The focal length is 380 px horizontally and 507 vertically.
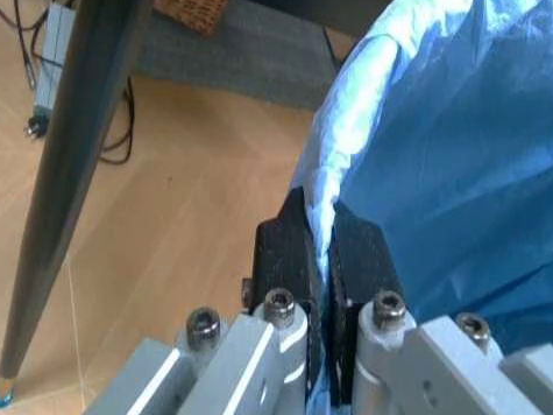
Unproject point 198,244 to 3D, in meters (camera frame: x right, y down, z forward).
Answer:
(-0.201, 0.071, 0.985)

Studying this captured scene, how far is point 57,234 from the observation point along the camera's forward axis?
40.9 centimetres

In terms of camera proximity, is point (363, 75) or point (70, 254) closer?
point (363, 75)

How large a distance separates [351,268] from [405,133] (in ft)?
0.335

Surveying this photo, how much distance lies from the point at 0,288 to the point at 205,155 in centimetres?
55.1

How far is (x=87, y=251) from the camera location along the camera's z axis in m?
0.830

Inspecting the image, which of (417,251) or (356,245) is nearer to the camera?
(356,245)

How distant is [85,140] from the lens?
34.2 cm

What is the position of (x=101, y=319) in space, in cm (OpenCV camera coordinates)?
(-36.6, 17.7, 79.5)

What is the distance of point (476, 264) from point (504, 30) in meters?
0.110

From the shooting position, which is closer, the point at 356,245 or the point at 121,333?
the point at 356,245

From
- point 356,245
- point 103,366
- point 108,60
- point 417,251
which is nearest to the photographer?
point 356,245

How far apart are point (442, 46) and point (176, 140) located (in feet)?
3.231

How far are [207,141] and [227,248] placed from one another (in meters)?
0.261

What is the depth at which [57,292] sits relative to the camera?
0.768 metres

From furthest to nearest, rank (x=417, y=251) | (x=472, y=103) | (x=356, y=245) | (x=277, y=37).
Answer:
(x=277, y=37)
(x=417, y=251)
(x=472, y=103)
(x=356, y=245)

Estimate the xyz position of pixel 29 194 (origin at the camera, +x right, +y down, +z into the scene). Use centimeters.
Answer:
(-52.5, -2.2, 80.8)

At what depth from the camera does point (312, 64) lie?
1.383m

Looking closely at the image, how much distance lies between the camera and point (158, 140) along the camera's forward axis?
1037 millimetres

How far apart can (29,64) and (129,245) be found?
0.409 m

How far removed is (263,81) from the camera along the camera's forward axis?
126.1 cm

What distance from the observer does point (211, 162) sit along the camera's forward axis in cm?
110.7

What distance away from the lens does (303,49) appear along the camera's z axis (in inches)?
54.47
